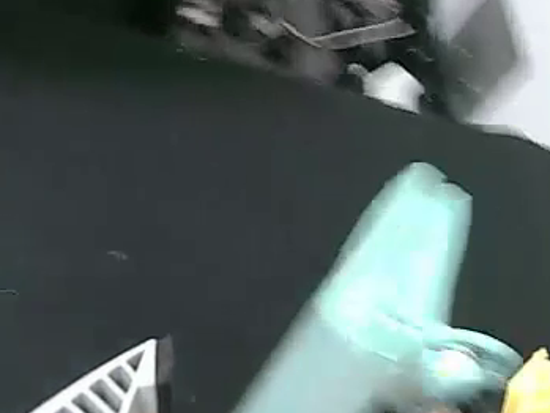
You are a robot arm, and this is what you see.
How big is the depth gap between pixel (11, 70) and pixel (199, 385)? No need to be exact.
Looks like 12 centimeters.
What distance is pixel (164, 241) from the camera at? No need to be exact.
Roughly 46 centimeters.
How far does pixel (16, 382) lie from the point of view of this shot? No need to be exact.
It's about 38 centimeters away.
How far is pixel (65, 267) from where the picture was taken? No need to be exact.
It's roughly 43 centimeters from the lens.
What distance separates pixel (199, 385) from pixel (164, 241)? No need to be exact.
I get 10 centimeters.
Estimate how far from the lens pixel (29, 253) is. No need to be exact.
It's 43 centimeters away.
